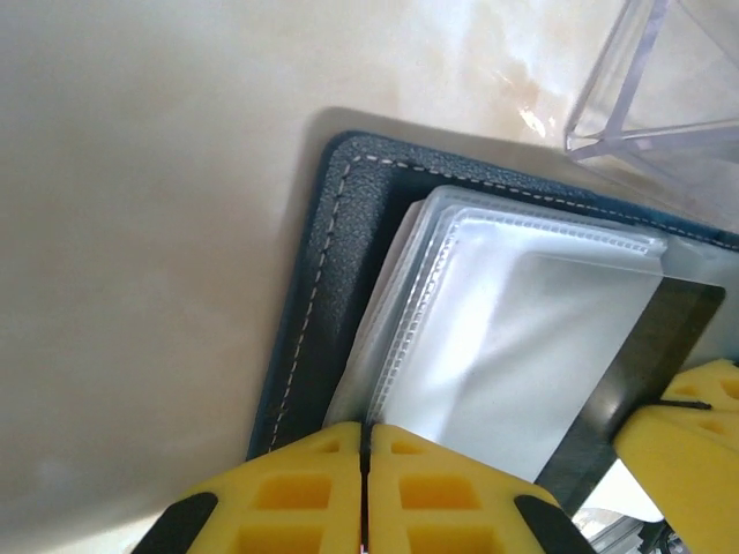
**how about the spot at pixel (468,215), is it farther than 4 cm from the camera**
yes

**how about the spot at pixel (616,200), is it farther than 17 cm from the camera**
no

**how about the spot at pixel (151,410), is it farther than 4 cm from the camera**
yes

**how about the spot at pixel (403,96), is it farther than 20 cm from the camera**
no

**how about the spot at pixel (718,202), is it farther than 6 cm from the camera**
yes

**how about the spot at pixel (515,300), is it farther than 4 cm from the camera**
yes

